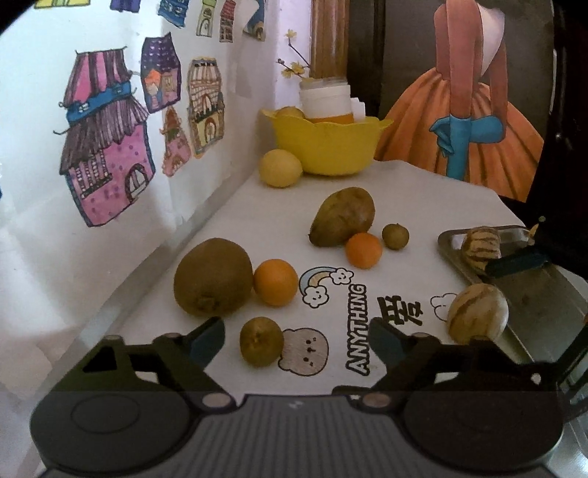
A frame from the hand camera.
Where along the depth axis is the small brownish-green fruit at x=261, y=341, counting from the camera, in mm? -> Roughly 151 mm.
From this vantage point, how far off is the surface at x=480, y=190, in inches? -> 18.5 in or so.
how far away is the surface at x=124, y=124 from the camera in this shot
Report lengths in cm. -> It's 14.0 cm away.
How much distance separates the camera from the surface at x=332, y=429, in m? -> The depth is 0.048 m.
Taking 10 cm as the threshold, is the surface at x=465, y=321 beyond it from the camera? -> yes
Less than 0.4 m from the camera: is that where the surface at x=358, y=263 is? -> yes
